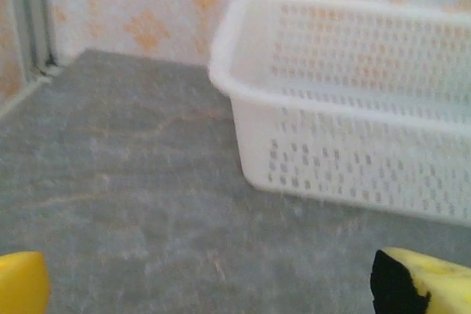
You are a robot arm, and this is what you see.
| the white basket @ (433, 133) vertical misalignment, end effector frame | down 3.1 cm |
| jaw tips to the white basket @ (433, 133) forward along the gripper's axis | 13.3 cm |
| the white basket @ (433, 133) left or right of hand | right |
